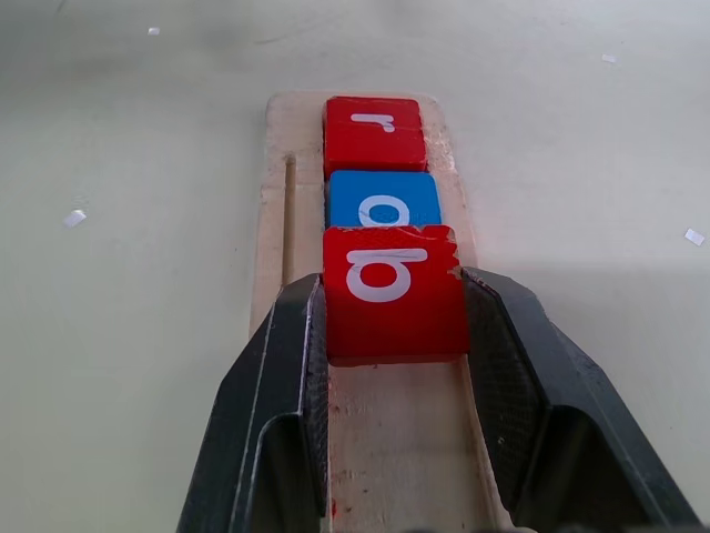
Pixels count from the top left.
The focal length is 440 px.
Question: What's the depth to the tray?
Answer: Roughly 12.8 centimeters from the viewpoint.

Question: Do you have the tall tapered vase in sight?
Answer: no

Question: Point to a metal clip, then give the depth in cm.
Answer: The camera can't see the metal clip from here.

Question: How much distance separates the camera from the spot at pixel 264,69?
Answer: The spot at pixel 264,69 sits about 16.6 centimeters away.

Question: For this image, determine the depth of the spot at pixel 474,22.
Answer: Roughly 19.1 centimeters.

